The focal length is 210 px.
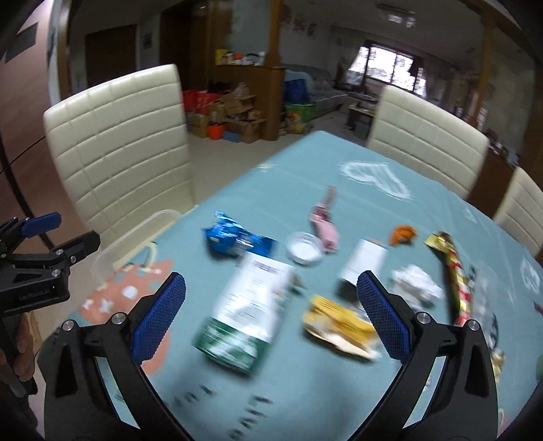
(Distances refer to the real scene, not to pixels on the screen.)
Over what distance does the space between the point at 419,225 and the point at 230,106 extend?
220.4cm

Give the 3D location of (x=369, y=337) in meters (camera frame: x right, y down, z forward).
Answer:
(0.091, 0.110, 0.156)

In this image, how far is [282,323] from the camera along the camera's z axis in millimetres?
184

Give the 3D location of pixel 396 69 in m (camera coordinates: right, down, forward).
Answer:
(3.216, -3.793, 3.599)

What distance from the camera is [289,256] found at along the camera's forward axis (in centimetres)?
24.4

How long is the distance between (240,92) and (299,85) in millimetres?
855

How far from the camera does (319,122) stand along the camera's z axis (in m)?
2.996

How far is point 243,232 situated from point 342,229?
0.467 feet

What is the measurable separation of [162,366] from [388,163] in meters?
0.588

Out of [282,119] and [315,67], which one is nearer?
[282,119]

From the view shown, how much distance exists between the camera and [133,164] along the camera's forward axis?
468 mm

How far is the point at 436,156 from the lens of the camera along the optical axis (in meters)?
0.478

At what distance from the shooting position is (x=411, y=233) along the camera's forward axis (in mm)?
261

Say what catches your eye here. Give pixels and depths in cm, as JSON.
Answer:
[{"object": "tissue wad", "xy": [416, 285], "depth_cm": 17.9}, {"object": "teal cloth", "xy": [339, 197], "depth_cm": 33.7}, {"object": "white-and-green package", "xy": [251, 305], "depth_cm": 15.4}, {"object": "blue wrapper", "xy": [234, 237], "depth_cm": 21.9}, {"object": "pink wrapper", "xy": [324, 227], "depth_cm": 25.5}, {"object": "yellow wrapper", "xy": [336, 322], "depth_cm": 16.7}]

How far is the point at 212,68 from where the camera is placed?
6.584 ft

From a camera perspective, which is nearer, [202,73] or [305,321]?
[305,321]

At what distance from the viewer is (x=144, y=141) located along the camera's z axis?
46.3cm

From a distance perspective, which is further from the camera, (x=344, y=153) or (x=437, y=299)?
(x=344, y=153)
